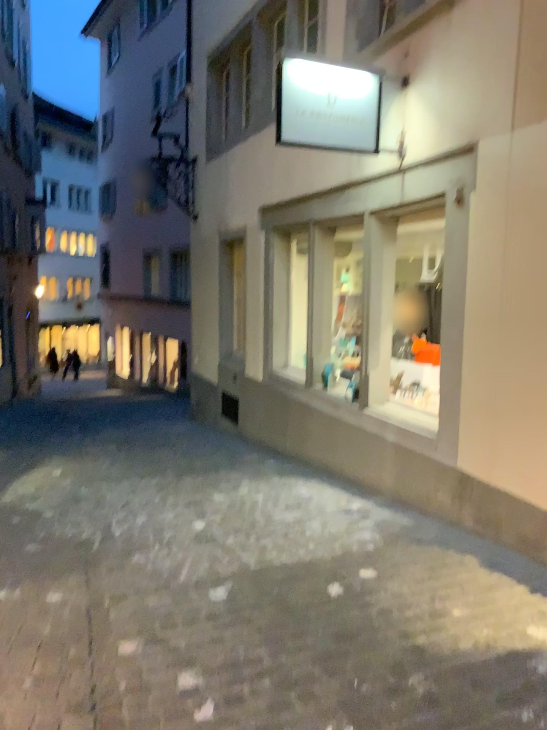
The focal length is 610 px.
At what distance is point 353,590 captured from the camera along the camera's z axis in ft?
9.91

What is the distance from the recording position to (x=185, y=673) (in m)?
2.35

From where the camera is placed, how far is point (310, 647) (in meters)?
2.50

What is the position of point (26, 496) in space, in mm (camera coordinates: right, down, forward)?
(-1947, 1098, 4793)

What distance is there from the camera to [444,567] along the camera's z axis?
325cm

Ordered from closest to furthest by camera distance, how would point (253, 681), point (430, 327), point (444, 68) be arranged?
point (253, 681) < point (444, 68) < point (430, 327)

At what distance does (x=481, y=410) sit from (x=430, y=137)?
1.94 metres

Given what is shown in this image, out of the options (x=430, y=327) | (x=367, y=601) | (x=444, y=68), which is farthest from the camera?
(x=430, y=327)

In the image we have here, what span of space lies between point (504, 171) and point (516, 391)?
1.29 m

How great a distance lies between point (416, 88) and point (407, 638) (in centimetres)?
365

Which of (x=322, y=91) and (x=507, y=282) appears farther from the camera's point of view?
(x=322, y=91)

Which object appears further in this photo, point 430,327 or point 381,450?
point 381,450

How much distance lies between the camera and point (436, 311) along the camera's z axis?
4461 mm

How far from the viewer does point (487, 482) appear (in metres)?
3.77

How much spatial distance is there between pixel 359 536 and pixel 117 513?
5.85ft

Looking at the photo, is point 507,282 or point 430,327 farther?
point 430,327

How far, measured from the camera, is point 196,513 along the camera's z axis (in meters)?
4.39

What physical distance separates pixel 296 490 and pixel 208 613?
7.19ft

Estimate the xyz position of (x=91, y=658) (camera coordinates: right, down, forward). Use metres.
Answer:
(-0.73, 1.22, 2.46)

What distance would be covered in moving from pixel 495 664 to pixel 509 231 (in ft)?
7.57

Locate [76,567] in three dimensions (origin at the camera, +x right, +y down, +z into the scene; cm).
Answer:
(-110, 119, 343)

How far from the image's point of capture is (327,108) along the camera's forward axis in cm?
421

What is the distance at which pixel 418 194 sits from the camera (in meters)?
4.35
